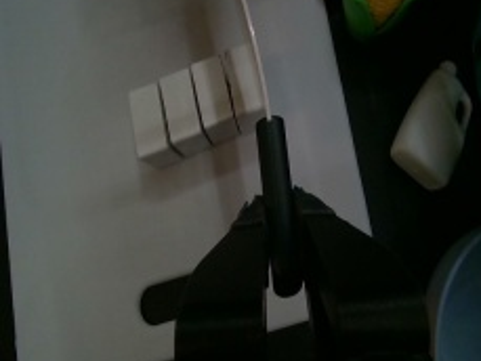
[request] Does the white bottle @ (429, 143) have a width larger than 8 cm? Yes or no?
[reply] No
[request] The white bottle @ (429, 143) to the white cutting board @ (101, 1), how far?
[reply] 27.8 cm
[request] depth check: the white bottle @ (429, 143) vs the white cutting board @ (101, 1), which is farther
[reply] The white cutting board
